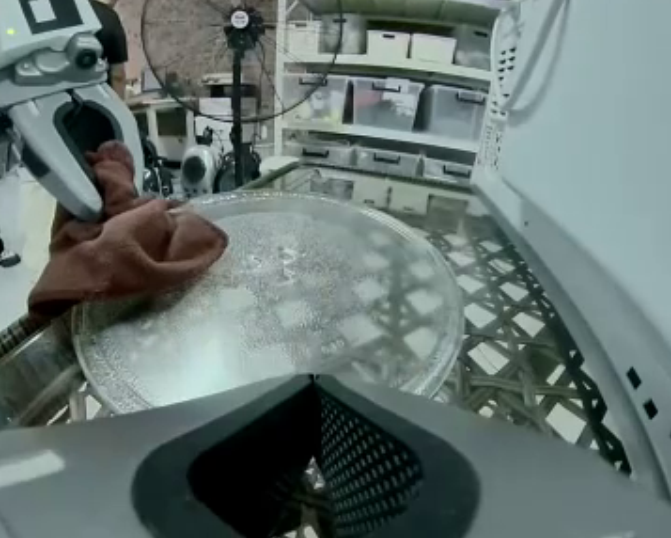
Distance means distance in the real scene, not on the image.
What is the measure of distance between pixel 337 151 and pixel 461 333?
68.04 inches

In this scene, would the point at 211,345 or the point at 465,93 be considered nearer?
the point at 211,345

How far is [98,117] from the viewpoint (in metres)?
0.164

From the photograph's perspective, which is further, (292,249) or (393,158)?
(393,158)

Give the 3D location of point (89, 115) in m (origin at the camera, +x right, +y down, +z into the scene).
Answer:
(-0.193, -0.117, 0.158)

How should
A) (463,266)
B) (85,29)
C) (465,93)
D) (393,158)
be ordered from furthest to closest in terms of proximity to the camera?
(393,158) → (465,93) → (463,266) → (85,29)

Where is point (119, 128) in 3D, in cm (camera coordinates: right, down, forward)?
(-17.6, -11.1, 17.8)

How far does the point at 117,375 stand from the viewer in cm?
12.3

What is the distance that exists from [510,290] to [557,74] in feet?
0.565

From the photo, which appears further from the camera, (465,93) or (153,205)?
(465,93)

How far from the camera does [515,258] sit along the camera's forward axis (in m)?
0.277

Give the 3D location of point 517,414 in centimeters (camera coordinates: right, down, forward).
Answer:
(9.8, 8.0, 13.3)

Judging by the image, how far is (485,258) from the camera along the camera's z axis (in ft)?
0.895

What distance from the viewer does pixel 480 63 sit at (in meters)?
1.292

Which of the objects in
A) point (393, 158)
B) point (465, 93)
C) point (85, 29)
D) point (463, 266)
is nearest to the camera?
point (85, 29)

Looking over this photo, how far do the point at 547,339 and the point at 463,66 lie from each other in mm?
1726

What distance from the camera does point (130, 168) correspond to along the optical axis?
0.556 ft

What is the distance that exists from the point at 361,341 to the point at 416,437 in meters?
0.103

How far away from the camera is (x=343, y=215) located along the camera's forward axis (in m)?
0.269

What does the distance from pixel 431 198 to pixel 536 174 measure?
0.878ft

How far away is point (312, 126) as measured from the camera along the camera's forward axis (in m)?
1.654

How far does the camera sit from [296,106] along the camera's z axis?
5.070ft

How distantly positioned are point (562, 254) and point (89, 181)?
1.024ft
